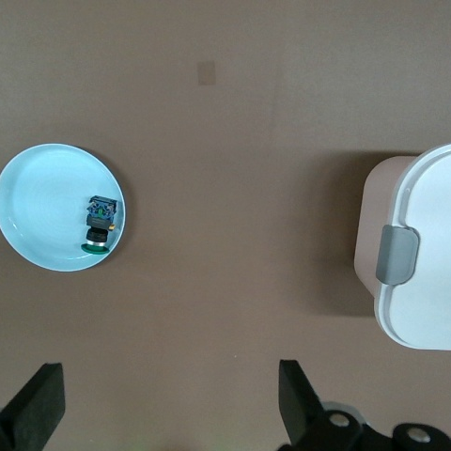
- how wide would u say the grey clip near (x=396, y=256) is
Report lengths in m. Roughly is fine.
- 0.04 metres.
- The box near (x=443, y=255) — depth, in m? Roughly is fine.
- 0.39 metres.
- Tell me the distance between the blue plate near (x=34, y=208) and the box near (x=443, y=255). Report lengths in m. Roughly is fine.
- 0.53 metres.
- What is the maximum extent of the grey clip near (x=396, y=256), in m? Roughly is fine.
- 0.07 metres.
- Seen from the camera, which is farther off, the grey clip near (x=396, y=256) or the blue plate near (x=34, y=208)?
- The blue plate.
